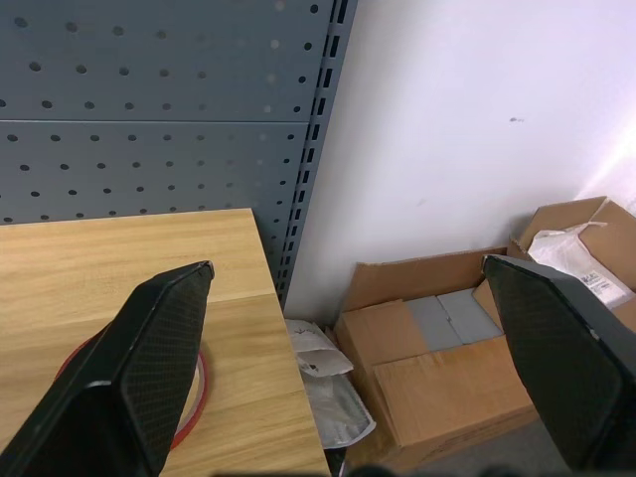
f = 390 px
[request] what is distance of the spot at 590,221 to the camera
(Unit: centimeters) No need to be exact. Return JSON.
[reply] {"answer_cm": 108}
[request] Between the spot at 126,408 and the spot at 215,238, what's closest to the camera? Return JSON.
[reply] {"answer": "spot at 126,408"}
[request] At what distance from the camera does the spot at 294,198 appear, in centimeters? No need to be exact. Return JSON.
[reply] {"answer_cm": 43}
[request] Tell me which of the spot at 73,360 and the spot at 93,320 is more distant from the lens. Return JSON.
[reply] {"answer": "spot at 93,320"}
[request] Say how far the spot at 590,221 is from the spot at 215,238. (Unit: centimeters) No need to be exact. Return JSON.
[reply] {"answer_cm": 113}
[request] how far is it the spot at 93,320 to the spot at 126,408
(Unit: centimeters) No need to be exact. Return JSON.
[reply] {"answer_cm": 26}
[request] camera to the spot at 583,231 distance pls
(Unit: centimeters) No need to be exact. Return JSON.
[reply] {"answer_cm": 110}
